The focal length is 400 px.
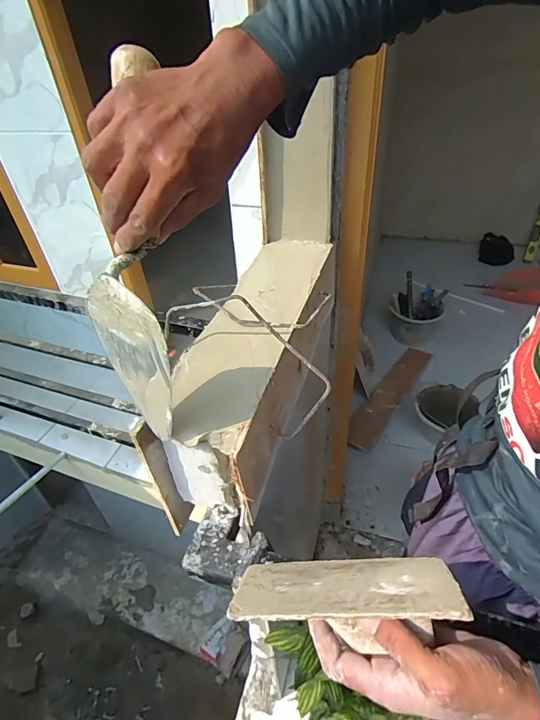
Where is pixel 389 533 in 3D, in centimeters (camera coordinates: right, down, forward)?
(39.5, 57.1, 131.2)

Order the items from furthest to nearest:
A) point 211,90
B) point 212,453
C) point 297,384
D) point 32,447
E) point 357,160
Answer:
point 32,447 > point 357,160 > point 297,384 > point 212,453 > point 211,90

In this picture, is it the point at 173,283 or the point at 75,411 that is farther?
the point at 75,411

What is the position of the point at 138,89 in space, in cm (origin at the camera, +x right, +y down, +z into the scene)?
(-8.6, -17.7, 26.0)

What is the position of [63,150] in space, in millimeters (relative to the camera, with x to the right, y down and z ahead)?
(-796, -808, 1533)

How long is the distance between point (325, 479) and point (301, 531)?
1.189 ft

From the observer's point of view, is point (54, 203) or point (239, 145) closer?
point (239, 145)

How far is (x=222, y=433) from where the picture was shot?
387 mm

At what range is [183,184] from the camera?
0.894ft

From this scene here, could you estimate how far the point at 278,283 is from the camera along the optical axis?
594 mm

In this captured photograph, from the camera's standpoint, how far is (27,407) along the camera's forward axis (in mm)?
1801

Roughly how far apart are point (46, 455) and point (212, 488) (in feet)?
5.764

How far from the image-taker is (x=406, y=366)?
1.887m

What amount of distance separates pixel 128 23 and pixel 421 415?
4.641 ft

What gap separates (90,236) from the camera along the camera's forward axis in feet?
5.797

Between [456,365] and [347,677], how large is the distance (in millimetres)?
1887

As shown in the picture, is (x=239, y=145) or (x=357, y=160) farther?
(x=357, y=160)

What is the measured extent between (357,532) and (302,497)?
0.723 ft

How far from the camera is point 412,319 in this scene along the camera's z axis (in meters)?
1.952

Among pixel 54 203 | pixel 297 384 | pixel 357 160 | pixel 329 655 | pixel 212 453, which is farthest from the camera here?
pixel 54 203

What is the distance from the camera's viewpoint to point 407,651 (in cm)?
27.4

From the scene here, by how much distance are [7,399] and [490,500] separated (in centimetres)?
200.2

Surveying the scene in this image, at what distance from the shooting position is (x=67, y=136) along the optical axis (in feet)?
4.974
